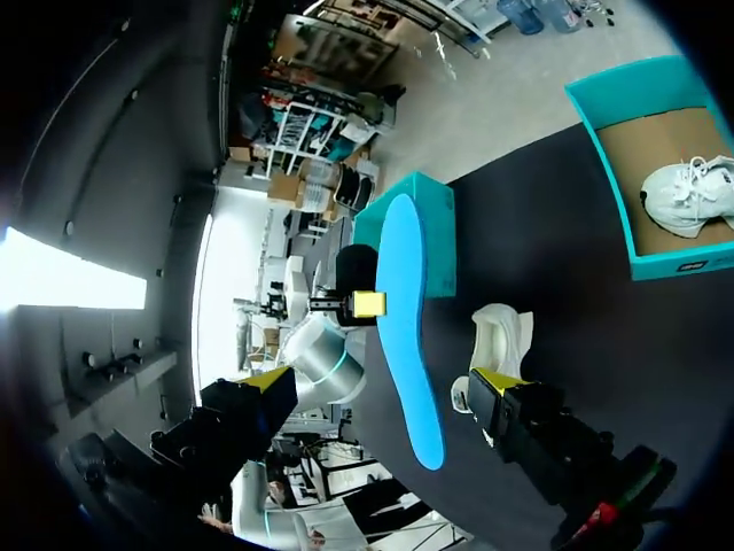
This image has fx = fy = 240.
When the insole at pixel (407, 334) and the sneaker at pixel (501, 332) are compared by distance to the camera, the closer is the insole.
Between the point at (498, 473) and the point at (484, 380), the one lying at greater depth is the point at (498, 473).
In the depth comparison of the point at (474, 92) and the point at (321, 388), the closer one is the point at (321, 388).
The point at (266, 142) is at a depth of 308.2 centimeters.
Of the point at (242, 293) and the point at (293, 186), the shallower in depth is the point at (293, 186).
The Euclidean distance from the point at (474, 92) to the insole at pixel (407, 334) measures 229.4 centimeters.
